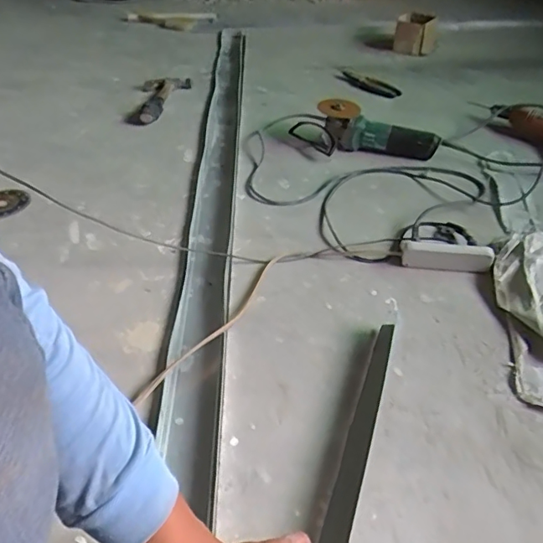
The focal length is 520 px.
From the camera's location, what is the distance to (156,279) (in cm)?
87.9

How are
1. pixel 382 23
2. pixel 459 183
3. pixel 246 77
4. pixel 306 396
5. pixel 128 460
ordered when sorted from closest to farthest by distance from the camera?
1. pixel 128 460
2. pixel 306 396
3. pixel 459 183
4. pixel 246 77
5. pixel 382 23

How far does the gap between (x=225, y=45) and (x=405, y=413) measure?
161.4 centimetres

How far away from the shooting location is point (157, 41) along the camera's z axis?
5.996 ft

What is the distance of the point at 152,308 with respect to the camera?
823 millimetres

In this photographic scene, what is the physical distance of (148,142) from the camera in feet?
4.143

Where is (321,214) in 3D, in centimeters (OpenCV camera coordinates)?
(9.9, -11.4, 103.1)

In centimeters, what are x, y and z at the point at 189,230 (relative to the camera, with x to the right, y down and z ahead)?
(-15.7, -7.8, 99.5)

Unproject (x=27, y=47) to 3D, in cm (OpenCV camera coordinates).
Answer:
(-95.5, -87.6, 202.1)

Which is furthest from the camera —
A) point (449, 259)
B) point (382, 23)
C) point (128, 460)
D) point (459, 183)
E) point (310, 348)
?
point (382, 23)

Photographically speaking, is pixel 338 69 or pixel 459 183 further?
pixel 338 69

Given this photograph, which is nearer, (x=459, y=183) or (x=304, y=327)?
(x=304, y=327)

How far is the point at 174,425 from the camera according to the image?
26.51 inches

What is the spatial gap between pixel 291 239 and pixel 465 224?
343 millimetres

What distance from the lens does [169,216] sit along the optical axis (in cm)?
102.7

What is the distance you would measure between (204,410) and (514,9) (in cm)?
212.0

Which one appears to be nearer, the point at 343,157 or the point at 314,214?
the point at 314,214

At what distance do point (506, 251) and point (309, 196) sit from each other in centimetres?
39.7

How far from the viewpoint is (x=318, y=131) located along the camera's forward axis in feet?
4.000

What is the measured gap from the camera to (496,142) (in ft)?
4.047

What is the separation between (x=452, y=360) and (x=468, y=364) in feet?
0.067

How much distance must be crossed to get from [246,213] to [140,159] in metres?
0.314

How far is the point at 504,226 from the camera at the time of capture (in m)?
1.001
